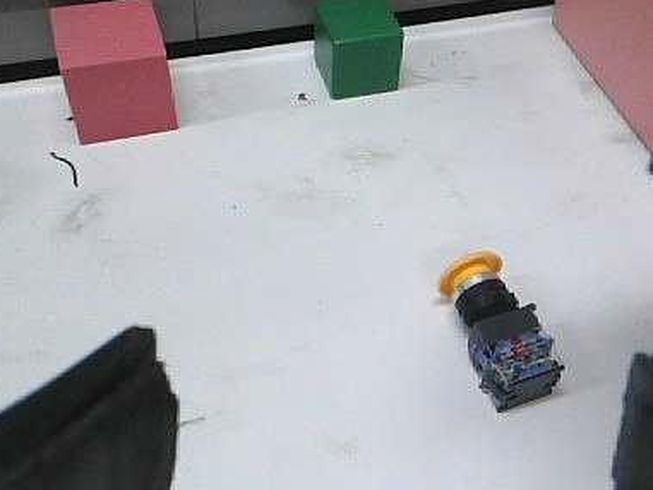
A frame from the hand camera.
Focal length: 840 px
* **point [230, 427] range from camera:** 41 cm
* **point [400, 281] → point [300, 425] length:** 10 cm
* **camera-to-point [439, 417] distance:** 42 cm
* **point [391, 107] camera distance:** 56 cm
* **further back: point [300, 425] or point [400, 221]:** point [400, 221]
